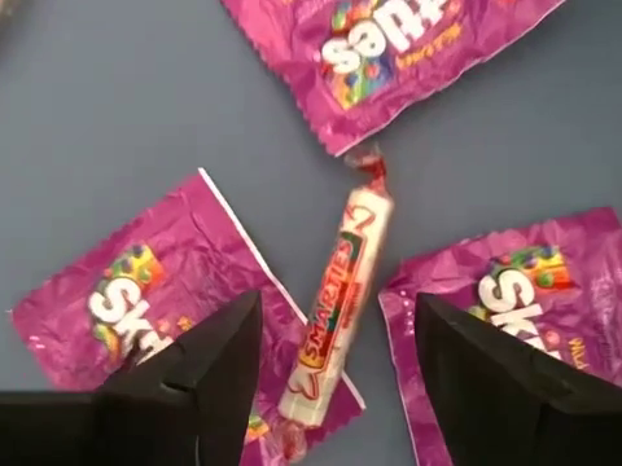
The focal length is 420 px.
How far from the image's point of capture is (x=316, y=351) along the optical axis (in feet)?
0.357

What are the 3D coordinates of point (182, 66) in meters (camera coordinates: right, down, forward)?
(-0.039, -0.050, 0.126)

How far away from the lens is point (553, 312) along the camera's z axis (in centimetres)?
11.7

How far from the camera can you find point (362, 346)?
0.121 m

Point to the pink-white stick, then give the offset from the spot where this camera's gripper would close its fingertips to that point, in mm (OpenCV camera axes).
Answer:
(336,308), offset (-2, 1, 0)

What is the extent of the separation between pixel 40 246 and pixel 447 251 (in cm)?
12.1

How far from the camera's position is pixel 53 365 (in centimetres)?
12.2

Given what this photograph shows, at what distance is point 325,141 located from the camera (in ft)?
0.389

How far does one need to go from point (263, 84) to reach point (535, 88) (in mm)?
79

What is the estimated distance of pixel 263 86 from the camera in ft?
0.408

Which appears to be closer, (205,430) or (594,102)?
(205,430)

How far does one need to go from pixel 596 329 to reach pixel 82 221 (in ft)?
0.496

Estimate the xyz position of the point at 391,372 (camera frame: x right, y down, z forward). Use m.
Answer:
(0.023, 0.040, 0.121)

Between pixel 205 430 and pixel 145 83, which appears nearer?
pixel 205 430

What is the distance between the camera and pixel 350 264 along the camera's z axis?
4.35 inches

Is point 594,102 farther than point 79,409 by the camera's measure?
Yes

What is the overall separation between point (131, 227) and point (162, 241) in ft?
0.036

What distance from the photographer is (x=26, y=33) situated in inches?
5.03
